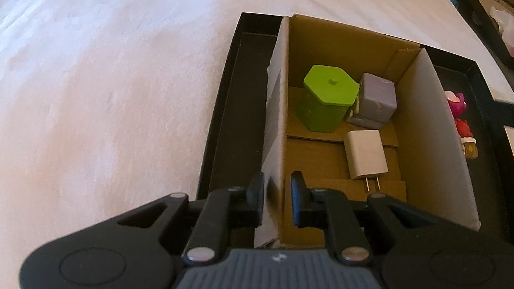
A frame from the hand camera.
in the photo, does the cardboard box at (419, 138) have to go down or up to get to the green hexagonal container at (331, 90)?
up
Is the green hexagonal container at (331, 90) narrow enough for gripper fingers that max out at 7 centimetres?
yes
Versus the green hexagonal container at (331, 90), is the cardboard box at (419, 138) further right or further left in the image?
right
